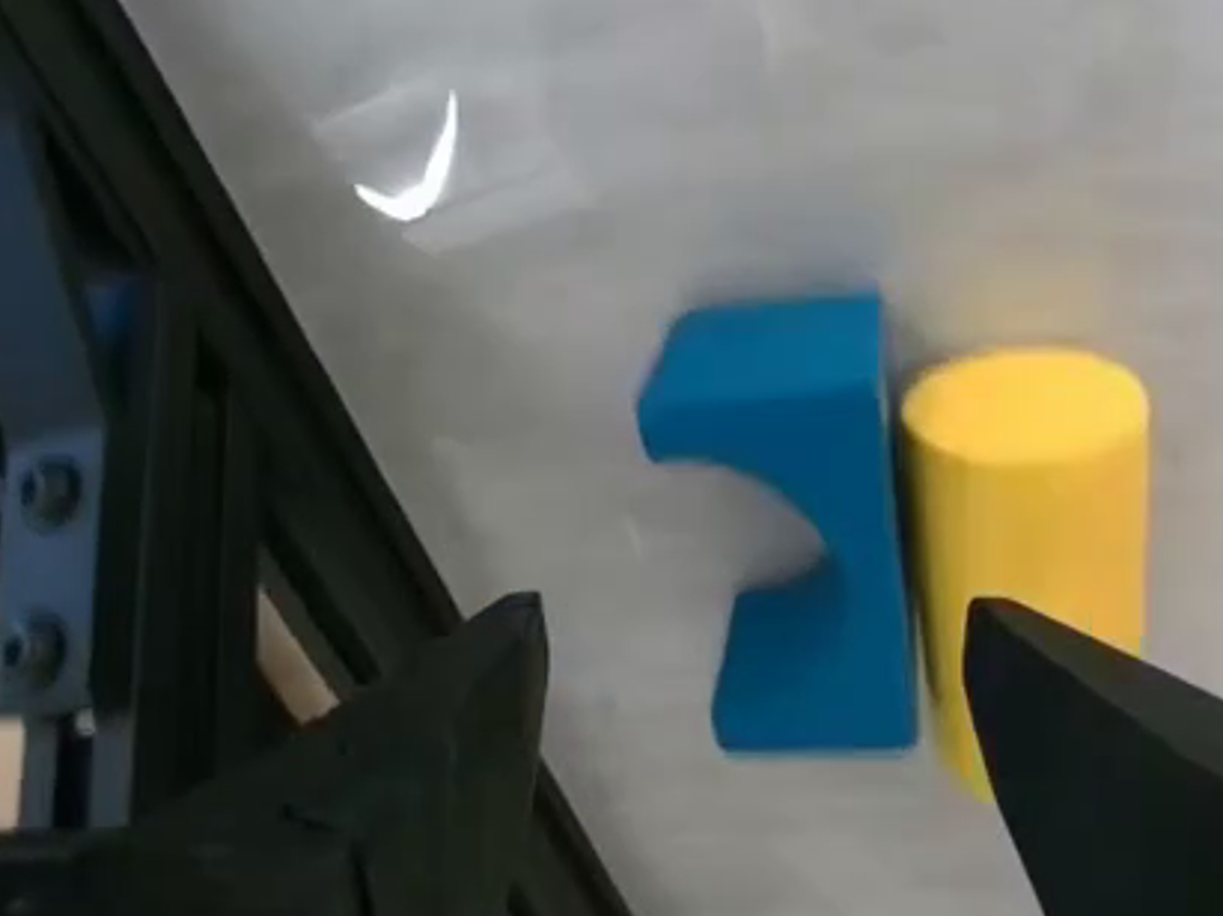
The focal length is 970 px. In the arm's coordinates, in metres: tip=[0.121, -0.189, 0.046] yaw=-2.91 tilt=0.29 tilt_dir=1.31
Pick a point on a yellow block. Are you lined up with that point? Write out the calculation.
Yellow block: at (1025, 417)
Going straight down, the gripper lands at: (775, 482)
Error right in the picture ≈ 0.034 m
Error up in the picture ≈ 0.005 m
Picture right, in the arm's axes = (cos(yaw), sin(yaw)) = (cos(-2.91), sin(-2.91)) = (-0.973, -0.230)
Picture up, in the arm's axes = (-sin(yaw), cos(yaw)) = (0.230, -0.973)
Move = error right · picture right + error up · picture up = 0.034 · (-0.973, -0.230) + 0.005 · (0.230, -0.973) = (-0.032, -0.013) m
Target = tip + move = (0.121, -0.189) + (-0.032, -0.013) = (0.089, -0.202) m
Length of the move = √((-0.032)² + (-0.013)²) = 0.035 m
Lined up (within 0.02 m)? 0.035 ≥ 0.02, so no
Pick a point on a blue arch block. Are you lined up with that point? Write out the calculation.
Blue arch block: at (766, 402)
Going straight down, the gripper lands at: (775, 482)
Error right in the picture ≈ -0.002 m
Error up in the picture ≈ 0.012 m
Picture right, in the arm's axes = (cos(yaw), sin(yaw)) = (cos(-2.91), sin(-2.91)) = (-0.973, -0.230)
Picture up, in the arm's axes = (-sin(yaw), cos(yaw)) = (0.230, -0.973)
Move = error right · picture right + error up · picture up = -0.002 · (-0.973, -0.230) + 0.012 · (0.230, -0.973) = (0.005, -0.011) m
Target = tip + move = (0.121, -0.189) + (0.005, -0.011) = (0.126, -0.200) m
Length of the move = √(0.005² + (-0.011)²) = 0.012 m
Lined up (within 0.02 m)? 0.012 < 0.02, so yes
